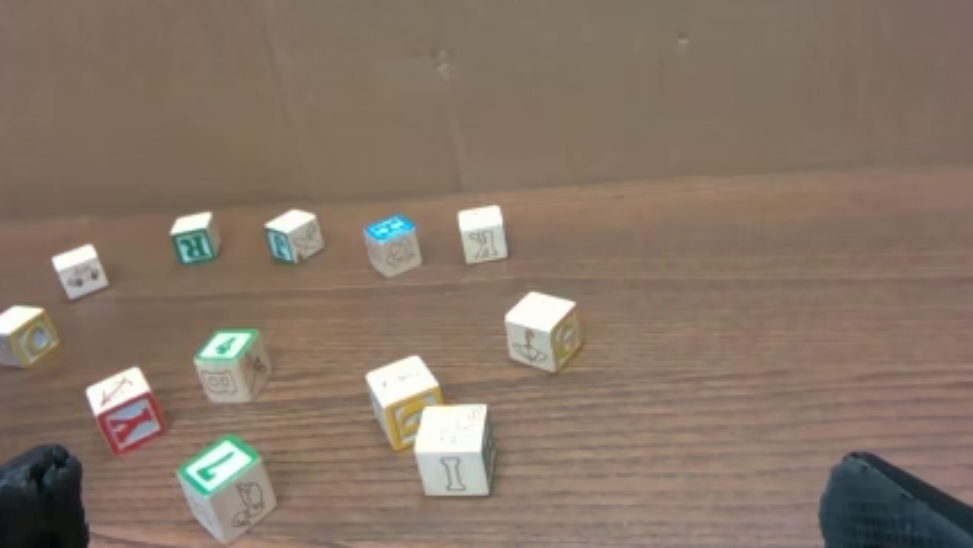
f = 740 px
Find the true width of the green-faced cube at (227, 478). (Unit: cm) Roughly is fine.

I'd put it at 4 centimeters.

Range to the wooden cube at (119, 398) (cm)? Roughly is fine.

40 centimeters, roughly.

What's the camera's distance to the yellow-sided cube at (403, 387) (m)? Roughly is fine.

0.37 meters from the camera.

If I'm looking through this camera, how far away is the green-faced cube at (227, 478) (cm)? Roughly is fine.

Its depth is about 33 centimeters.

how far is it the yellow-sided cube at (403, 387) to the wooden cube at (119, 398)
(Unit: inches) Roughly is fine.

They're about 6 inches apart.

